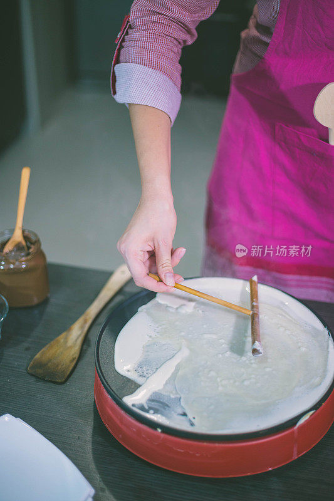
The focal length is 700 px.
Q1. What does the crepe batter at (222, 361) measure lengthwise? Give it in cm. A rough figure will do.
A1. Approx. 29 centimeters.

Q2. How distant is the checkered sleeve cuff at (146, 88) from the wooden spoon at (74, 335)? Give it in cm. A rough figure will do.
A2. Approx. 39 centimeters.

